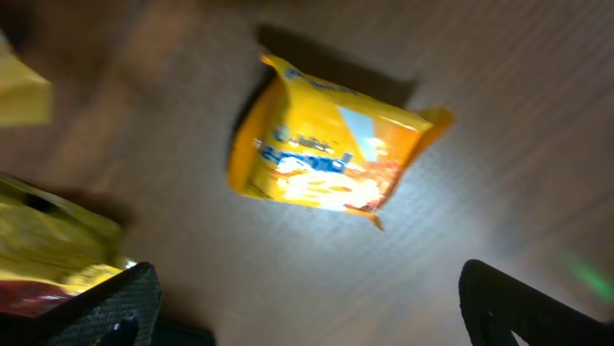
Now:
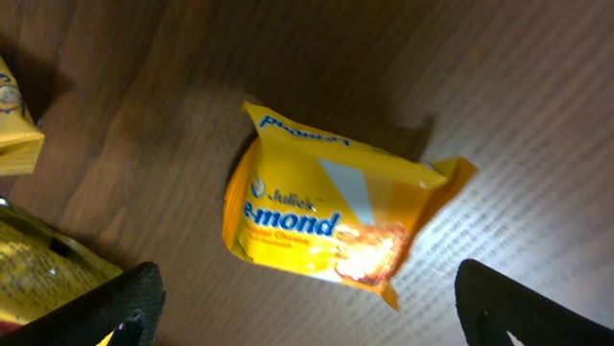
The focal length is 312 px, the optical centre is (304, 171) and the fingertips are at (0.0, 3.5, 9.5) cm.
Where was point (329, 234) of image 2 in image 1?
[340, 171]
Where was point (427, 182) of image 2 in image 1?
[418, 127]
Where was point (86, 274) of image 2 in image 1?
[77, 230]
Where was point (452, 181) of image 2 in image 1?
[435, 126]
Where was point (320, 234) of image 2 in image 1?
[333, 171]
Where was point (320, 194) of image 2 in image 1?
[336, 137]
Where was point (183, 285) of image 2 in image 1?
[182, 232]
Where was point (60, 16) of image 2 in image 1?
out of view
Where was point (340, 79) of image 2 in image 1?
[345, 35]
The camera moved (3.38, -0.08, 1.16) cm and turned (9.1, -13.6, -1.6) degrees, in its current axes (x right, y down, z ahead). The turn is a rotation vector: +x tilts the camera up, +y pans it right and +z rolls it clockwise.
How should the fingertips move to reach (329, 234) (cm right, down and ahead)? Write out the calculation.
In image 1: (340, 171)
Lens distortion: small
Corrected for the turn = (340, 171) rotated by (-9.1, 13.6, 1.6) degrees = (419, 225)
Shift in x = 419 - 329 = 90 px
Pixels from centre = 419 - 304 = 115 px
Depth = (focal length * move right - pixels from centre * move ahead) / shift = (312 * 3.38 - 115 * 1.16) / 90 = (1054.56 - 133.4) / 90 = 921.16 / 90 = 10.2 cm
Right of the camera = (x - centre x) * depth / focal length = (329 - 304) * 10.2 / 312 = 0.8 cm
Down from the camera = (y - centre y) * depth / focal length = (234 - 171) * 10.2 / 312 = 2.1 cm
From the fingertips = (right, down, depth) - fingertips = (0.8, 2.1, 10.2) - (0.0, 3.5, 9.5) = (0.8, -1.4, 0.7) cm
If I closed now, would that point be between the fingertips? maybe
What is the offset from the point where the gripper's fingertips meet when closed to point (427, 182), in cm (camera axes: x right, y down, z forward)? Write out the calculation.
In image 1: (418, 127)
Lens distortion: small
Corrected for the turn = (418, 127) rotated by (-9.1, 13.6, 1.6) degrees = (511, 179)
Shift in x = 511 - 427 = 84 px
Pixels from centre = 511 - 304 = 207 px
Depth = (focal length * move right - pixels from centre * move ahead) / shift = (312 * 3.38 - 207 * 1.16) / 84 = (1054.56 - 240.12) / 84 = 814.44 / 84 = 9.7 cm
Right of the camera = (x - centre x) * depth / focal length = (427 - 304) * 9.7 / 312 = 3.8 cm
Down from the camera = (y - centre y) * depth / focal length = (182 - 171) * 9.7 / 312 = 0.3 cm
From the fingertips = (right, down, depth) - fingertips = (3.8, 0.3, 9.7) - (0.0, 3.5, 9.5) = (3.8, -3.2, 0.2) cm
If I closed now, would that point be between the fingertips? no
